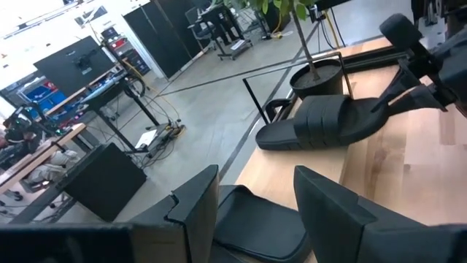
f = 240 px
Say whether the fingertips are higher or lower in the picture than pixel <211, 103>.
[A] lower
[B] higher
A

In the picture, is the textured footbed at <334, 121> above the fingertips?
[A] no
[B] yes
B

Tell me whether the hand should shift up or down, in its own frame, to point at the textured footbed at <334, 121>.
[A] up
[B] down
B

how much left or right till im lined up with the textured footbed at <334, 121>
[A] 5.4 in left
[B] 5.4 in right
B

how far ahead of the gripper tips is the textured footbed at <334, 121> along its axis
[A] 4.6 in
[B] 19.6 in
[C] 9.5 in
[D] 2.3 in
C

